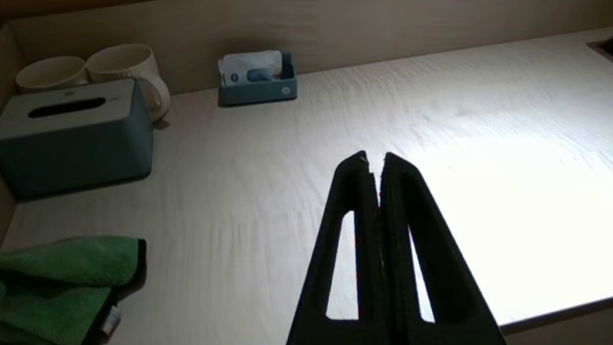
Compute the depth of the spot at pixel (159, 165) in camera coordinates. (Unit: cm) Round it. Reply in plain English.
Approximately 66 centimeters.
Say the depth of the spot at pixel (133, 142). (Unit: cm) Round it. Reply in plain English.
That's 60 centimeters.
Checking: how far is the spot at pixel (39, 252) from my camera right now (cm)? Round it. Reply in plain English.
Its depth is about 44 centimeters.
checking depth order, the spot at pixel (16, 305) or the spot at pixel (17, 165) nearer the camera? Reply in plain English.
Looks like the spot at pixel (16, 305).
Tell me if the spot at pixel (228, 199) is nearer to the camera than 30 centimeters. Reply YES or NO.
NO
